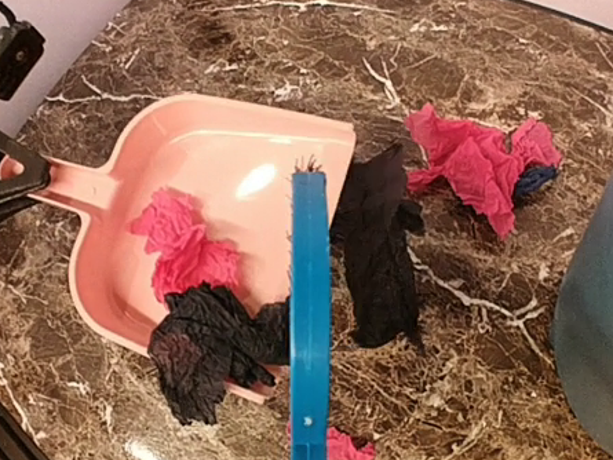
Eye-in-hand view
**Estimate depth: pixel (540, 358). Report lengths in centimeters. Answer in a sentence.**
The depth is 32.4 cm.

**Estimate depth: pixel (196, 449). Report lengths in centimeters. Answer in a sentence.**
The depth is 35.7 cm.

**Estimate depth: pixel (139, 68). Report lengths in centimeters. Answer in a sentence.**
The depth is 59.9 cm.

**Estimate depth: pixel (72, 32). Report lengths in centimeters. Answer in a sentence.**
The depth is 68.6 cm.

**Estimate depth: pixel (10, 141). Report lengths in centimeters. Answer in a sentence.**
The depth is 24.2 cm.

